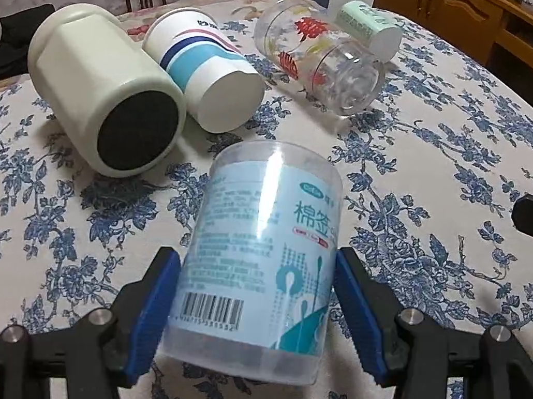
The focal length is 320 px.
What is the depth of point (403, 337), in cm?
6.8
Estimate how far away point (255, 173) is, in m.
0.106
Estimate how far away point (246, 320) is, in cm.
8.0
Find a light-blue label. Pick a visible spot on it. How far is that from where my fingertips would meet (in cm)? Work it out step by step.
Where the fingertips would meet: at (258, 254), depth: about 13.1 cm
Light-blue label: at (256, 275), depth: about 8.6 cm
Forward = object depth - fingertip depth = 8.6 - 13.1 = -4.5 cm
Right of the fingertips: about 0.0 cm
Down from the fingertips: about -0.6 cm
Distance = sqrt(forward^2 + right^2 + down^2) = sqrt((-4.5)^2 + 0.0^2 + (-0.6)^2) = 4.5 cm
